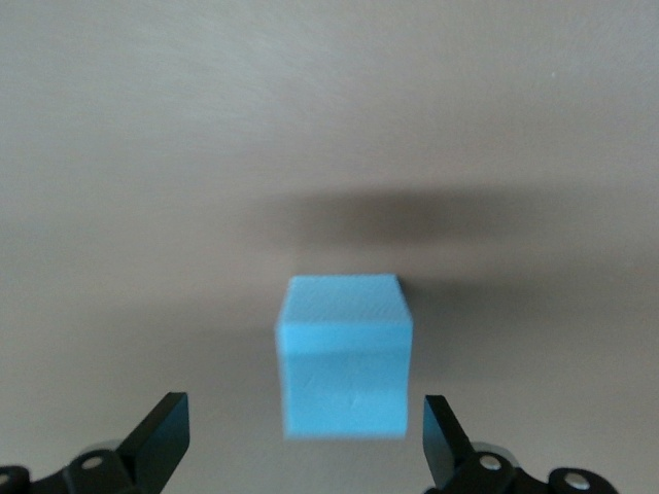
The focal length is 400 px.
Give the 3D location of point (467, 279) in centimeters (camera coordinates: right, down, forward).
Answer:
(7.6, 1.6, 22.3)

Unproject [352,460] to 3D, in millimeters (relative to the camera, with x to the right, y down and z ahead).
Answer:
(13, 140, 265)

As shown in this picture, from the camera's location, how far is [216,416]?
0.255 m

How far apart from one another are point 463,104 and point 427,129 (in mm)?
21

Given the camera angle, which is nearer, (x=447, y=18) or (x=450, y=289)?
(x=447, y=18)

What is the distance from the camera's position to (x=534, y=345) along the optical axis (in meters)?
0.235

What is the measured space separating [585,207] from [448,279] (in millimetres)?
81

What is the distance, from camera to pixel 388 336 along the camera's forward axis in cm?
15.8

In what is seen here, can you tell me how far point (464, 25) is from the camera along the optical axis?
0.606 ft

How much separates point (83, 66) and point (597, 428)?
1.180 feet

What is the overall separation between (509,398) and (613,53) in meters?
0.197

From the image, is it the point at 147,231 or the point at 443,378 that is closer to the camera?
the point at 147,231

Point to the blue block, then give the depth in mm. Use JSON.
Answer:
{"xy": [344, 356], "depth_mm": 161}

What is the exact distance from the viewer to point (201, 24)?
186mm

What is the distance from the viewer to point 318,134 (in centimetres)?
20.1

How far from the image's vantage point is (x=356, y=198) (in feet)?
0.690

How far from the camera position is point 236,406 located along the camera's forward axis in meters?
0.252

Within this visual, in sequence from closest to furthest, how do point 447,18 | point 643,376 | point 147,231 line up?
1. point 447,18
2. point 147,231
3. point 643,376
